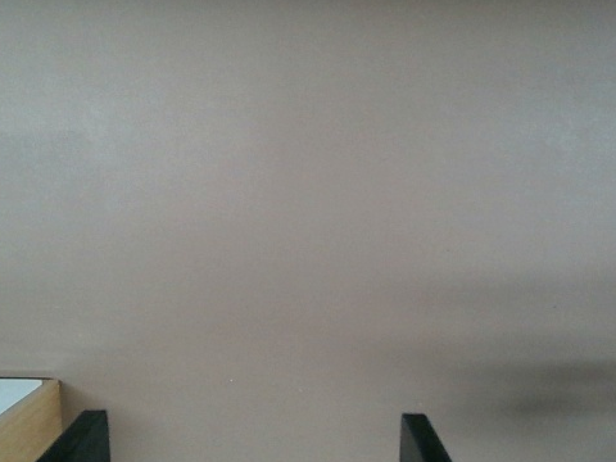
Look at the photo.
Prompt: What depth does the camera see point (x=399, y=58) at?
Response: Somewhere near 51.3 centimetres.

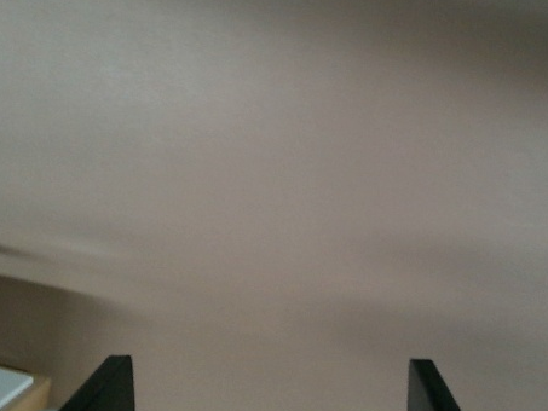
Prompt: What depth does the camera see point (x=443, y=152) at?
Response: Somewhere near 44.8 centimetres.

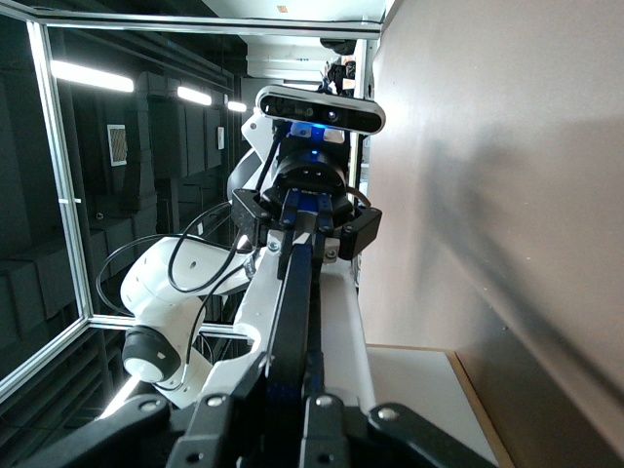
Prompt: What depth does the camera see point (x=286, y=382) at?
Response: Somewhere near 13.2 centimetres.

